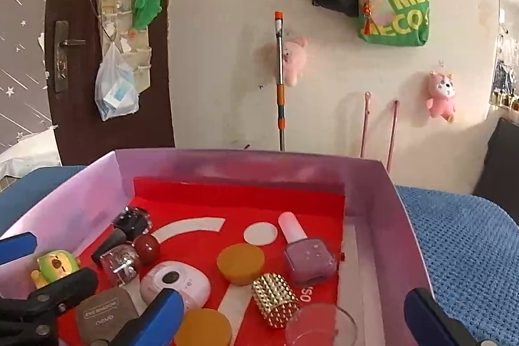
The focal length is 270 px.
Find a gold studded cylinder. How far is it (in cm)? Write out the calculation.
Pixel: (275, 299)
Edges: (259, 310), (291, 288)
Apparent span = √((291 - 259)² + (310 - 288)²) = 39 px
True span ≈ 2.5 cm
Distance = focal length · true span / apparent span = 270 · 2.5 / 39 = 17.3 cm
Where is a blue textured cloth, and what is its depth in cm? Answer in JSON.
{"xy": [481, 260], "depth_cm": 22.8}
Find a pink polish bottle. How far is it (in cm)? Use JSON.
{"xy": [308, 255], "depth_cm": 20.4}
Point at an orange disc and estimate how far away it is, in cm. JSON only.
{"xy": [203, 334], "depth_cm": 14.6}
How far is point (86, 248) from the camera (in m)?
0.221
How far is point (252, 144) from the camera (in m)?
1.404
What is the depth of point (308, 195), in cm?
26.6
